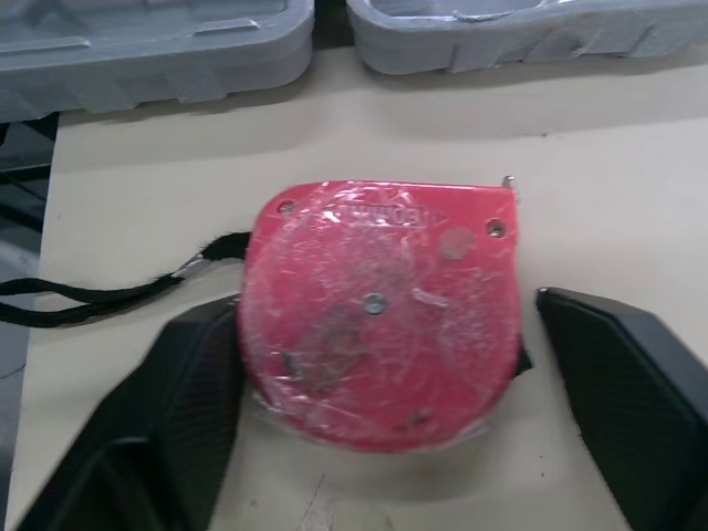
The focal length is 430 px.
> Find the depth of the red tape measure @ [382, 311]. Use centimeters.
About 8.1 cm.
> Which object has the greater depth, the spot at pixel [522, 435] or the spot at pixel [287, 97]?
The spot at pixel [287, 97].
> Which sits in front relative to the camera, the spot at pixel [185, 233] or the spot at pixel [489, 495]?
The spot at pixel [489, 495].
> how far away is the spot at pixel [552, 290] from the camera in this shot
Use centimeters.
About 9.6 cm.
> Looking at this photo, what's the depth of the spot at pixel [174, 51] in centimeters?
About 10.4 cm.
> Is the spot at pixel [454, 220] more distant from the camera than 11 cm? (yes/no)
No.
